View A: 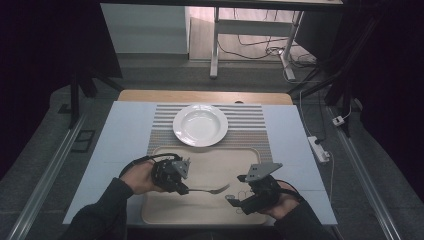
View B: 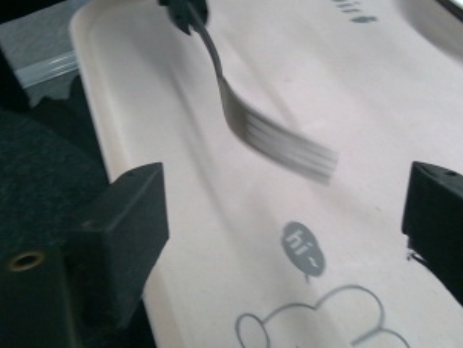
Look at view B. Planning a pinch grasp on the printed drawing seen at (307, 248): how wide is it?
1.7 centimetres.
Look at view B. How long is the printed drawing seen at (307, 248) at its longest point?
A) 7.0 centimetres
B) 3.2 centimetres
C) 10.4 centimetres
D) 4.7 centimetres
B
